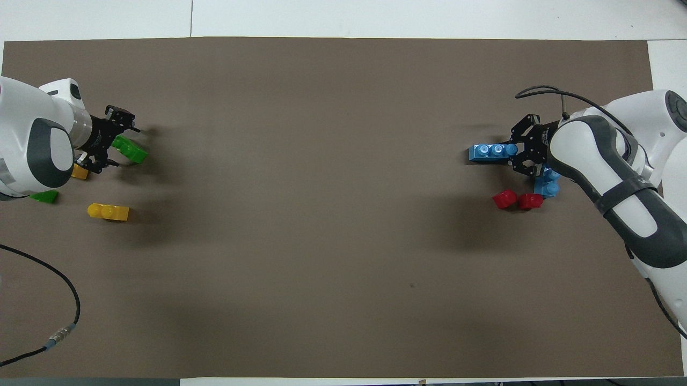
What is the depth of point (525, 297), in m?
0.84
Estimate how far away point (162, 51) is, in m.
0.90
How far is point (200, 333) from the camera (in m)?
0.82
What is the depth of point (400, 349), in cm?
81.6
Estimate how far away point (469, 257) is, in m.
0.84
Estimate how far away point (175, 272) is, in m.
0.83
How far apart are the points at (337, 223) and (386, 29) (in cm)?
49.1
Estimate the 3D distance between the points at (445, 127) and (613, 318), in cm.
56.8
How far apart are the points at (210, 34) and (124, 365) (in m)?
0.79
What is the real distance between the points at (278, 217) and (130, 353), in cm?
43.7
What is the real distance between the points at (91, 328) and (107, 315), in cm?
4.5
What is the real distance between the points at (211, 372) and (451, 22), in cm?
99.7
